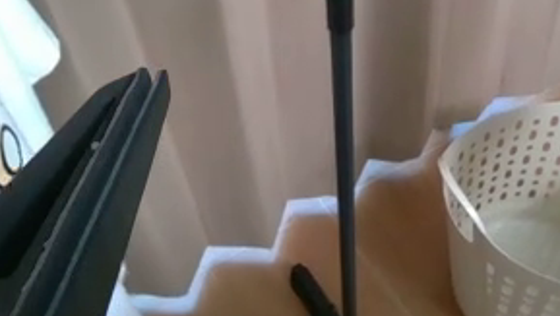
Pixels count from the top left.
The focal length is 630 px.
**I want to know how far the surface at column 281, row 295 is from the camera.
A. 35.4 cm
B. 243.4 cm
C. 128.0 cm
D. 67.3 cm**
C.

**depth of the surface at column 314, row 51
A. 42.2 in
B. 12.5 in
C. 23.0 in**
A.

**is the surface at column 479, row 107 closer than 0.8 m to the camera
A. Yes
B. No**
B.

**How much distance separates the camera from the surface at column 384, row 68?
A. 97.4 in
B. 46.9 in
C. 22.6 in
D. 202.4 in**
B.

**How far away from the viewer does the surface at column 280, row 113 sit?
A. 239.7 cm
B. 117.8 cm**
B.

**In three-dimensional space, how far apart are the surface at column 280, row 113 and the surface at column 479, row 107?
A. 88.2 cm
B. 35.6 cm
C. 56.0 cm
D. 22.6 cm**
C.

